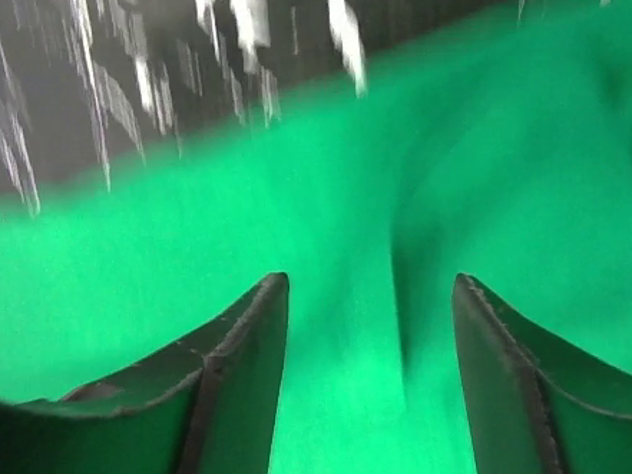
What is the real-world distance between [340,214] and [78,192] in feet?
0.434

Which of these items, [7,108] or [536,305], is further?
[7,108]

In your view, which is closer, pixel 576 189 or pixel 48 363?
pixel 576 189

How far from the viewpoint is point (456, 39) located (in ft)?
0.603

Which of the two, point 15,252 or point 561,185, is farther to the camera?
point 15,252

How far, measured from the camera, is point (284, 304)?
14.6 cm

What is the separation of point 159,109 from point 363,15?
9.8 cm

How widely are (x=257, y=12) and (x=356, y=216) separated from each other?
86 millimetres

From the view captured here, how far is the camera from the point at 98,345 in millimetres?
297

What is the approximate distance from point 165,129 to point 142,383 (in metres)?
0.178

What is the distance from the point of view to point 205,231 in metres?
0.246

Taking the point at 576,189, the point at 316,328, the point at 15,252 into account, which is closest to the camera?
the point at 576,189

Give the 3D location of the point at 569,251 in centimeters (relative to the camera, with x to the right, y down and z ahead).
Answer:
(8.8, 0.5, 18.7)

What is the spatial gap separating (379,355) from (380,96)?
0.105 metres

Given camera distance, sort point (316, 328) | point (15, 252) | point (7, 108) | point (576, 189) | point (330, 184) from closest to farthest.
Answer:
point (576, 189)
point (330, 184)
point (316, 328)
point (7, 108)
point (15, 252)

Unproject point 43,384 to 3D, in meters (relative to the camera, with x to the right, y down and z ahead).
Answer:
(-0.148, 0.081, 0.326)

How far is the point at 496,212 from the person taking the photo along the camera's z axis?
0.192 m

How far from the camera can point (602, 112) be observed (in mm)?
168

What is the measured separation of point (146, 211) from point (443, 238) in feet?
0.435

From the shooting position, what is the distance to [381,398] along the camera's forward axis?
24.0cm

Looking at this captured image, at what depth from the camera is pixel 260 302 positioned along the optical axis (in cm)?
12.3

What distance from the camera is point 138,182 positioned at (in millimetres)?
257

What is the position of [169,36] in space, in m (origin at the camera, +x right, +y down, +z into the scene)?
(-0.058, -0.081, 0.229)
